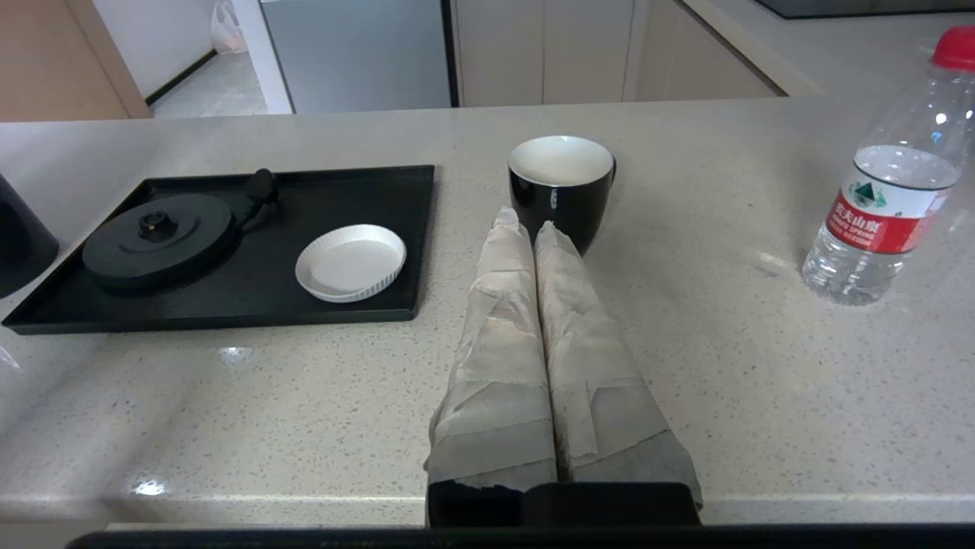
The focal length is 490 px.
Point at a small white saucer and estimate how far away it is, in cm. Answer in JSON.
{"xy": [350, 261], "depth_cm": 44.6}
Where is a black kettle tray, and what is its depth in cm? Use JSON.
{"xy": [381, 198], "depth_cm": 52.9}
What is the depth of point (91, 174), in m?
0.565
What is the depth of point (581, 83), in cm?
170.1
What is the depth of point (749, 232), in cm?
47.2
